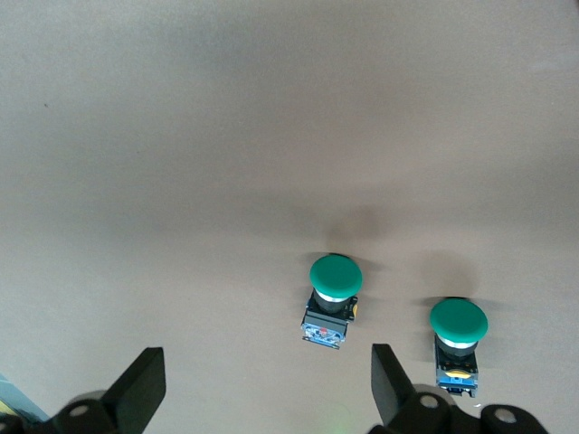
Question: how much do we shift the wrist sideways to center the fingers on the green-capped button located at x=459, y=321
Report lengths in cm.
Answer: Right by 12.9 centimetres.

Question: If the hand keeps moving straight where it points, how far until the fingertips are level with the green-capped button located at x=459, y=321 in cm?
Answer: 8.3 centimetres.

